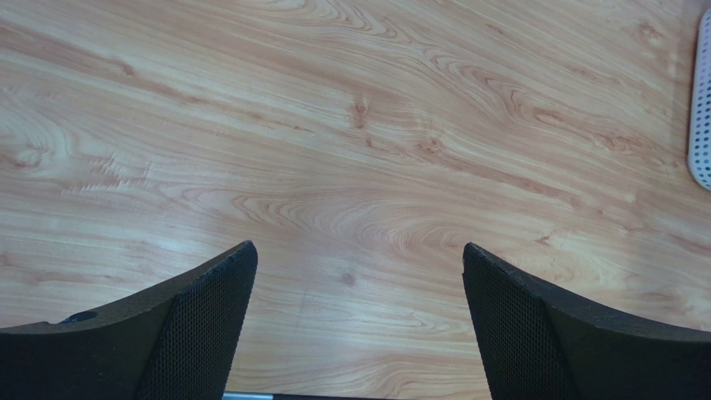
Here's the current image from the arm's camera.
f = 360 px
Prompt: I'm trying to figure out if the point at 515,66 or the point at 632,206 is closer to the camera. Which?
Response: the point at 515,66

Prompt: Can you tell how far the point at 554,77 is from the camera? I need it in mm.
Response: 469 mm

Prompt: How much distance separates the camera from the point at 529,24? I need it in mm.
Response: 457 mm

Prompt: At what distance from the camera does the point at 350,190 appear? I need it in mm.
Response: 368 mm

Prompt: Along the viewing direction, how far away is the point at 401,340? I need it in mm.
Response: 384 mm

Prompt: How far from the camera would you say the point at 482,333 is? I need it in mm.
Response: 123 mm

